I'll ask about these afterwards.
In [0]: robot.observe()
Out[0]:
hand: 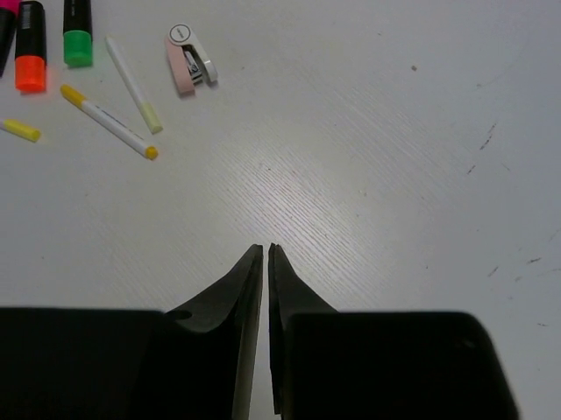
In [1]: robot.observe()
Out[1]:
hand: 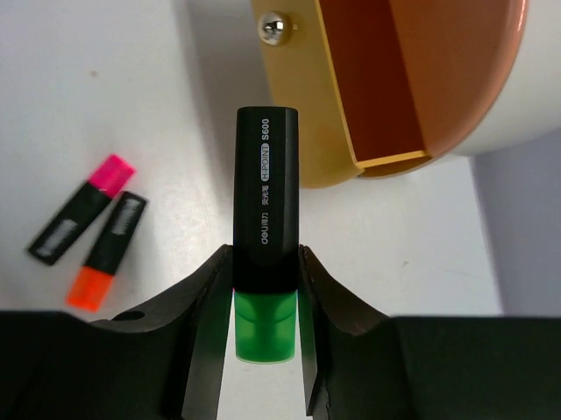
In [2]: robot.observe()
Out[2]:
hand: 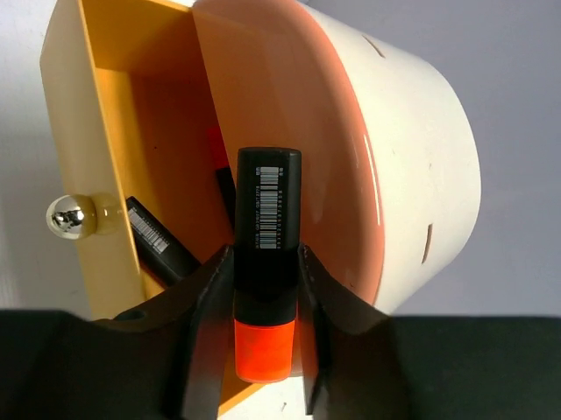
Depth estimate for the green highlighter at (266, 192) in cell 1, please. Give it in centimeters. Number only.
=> 13.1
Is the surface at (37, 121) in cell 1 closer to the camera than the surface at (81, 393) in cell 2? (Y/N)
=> N
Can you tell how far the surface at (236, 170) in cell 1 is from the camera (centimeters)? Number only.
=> 13.4
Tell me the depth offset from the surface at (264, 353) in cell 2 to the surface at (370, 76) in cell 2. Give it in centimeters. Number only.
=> 2.3
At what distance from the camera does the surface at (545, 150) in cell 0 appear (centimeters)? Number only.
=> 36.0
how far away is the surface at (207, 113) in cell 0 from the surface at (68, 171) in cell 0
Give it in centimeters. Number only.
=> 14.9
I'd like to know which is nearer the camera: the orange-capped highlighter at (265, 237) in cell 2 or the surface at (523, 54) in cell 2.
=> orange-capped highlighter at (265, 237) in cell 2
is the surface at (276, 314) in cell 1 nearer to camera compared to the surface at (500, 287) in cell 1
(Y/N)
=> Y
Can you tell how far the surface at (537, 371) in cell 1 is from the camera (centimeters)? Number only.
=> 3.1
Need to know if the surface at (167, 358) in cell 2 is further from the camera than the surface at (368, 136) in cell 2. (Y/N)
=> N
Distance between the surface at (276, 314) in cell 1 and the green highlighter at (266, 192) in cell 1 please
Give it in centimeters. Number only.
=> 4.7
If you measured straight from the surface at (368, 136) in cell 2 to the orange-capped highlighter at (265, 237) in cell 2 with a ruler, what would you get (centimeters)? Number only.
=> 5.9
